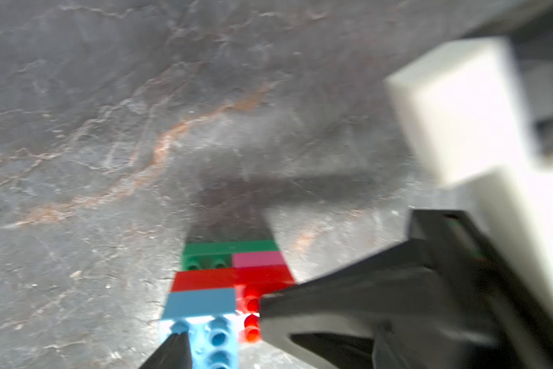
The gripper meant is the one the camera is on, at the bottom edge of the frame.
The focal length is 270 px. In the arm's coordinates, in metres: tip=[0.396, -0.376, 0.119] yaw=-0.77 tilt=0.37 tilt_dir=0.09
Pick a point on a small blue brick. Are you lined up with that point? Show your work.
Small blue brick: at (210, 341)
Going straight down, the gripper lands at: (258, 294)
Error right in the picture ≈ -0.024 m
Error up in the picture ≈ -0.008 m
Picture right, in the arm's axes = (cos(yaw), sin(yaw)) = (cos(-0.77), sin(-0.77)) = (0.718, -0.696)
Picture up, in the arm's axes = (-sin(yaw), cos(yaw)) = (0.696, 0.718)
Move = error right · picture right + error up · picture up = -0.024 · (0.718, -0.696) + (-0.008) · (0.696, 0.718) = (-0.023, 0.011) m
Goal = tip + move = (0.396, -0.376) + (-0.023, 0.011) = (0.373, -0.365) m
Length of the move = √((-0.023)² + 0.011²) = 0.025 m
Lined up (within 0.02 m)? 0.025 ≥ 0.02, so no
